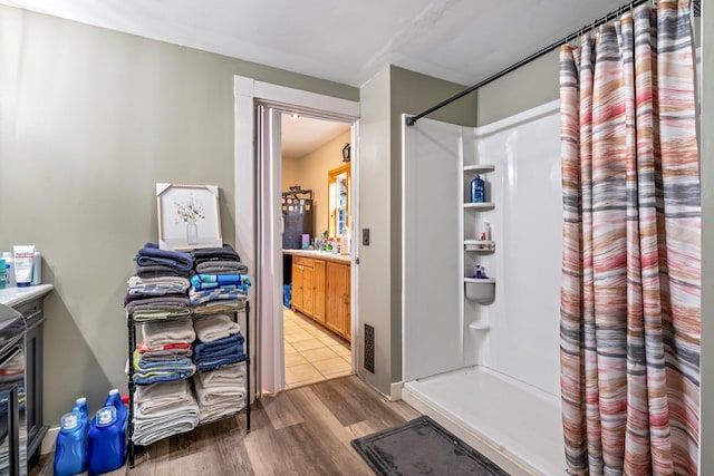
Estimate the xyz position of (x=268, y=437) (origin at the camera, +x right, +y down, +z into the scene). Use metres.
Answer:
(-0.51, 1.14, 1.95)

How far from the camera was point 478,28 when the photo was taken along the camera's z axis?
199cm

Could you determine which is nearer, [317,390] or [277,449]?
[277,449]

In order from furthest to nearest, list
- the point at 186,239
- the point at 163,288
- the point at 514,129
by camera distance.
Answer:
1. the point at 514,129
2. the point at 186,239
3. the point at 163,288

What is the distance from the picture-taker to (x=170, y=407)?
1787 millimetres

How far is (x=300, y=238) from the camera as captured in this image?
17.9 feet

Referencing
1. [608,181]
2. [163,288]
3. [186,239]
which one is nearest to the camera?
[608,181]

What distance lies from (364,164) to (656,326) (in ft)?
6.62

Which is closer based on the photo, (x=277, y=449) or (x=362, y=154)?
(x=277, y=449)

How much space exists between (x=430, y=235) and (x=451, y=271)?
0.35 meters

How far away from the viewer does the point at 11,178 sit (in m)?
1.76

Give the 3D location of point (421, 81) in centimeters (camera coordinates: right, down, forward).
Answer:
(48, -117, 254)

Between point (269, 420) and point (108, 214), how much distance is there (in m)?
1.56

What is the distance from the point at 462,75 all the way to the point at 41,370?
3244mm

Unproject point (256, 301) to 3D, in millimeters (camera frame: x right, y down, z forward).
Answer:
(-711, 448, 2395)

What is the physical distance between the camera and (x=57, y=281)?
185 cm

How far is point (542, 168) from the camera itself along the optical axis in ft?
7.58

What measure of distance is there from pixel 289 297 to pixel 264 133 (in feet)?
10.6

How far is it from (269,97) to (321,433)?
2.20 meters

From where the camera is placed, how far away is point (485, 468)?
5.48 ft

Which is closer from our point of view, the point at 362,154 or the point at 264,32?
the point at 264,32

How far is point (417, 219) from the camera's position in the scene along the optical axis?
2.49 metres

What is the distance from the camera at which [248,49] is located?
2186mm
